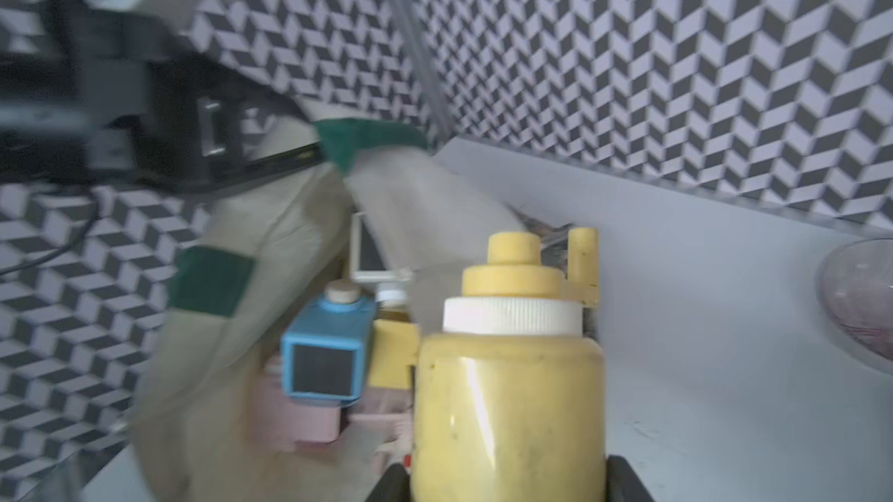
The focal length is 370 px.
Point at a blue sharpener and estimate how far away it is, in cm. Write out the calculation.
Pixel: (326, 337)
Edges: (281, 343), (369, 350)
Apparent size = √((369 - 281)² + (350 - 343)²) = 88 px
Actual size ≈ 6.2 cm
Depth = focal length · actual size / apparent size = 370 · 6.2 / 88 = 26.1 cm
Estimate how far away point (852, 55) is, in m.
0.342
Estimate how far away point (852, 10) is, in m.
0.325
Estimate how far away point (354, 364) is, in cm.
26.9
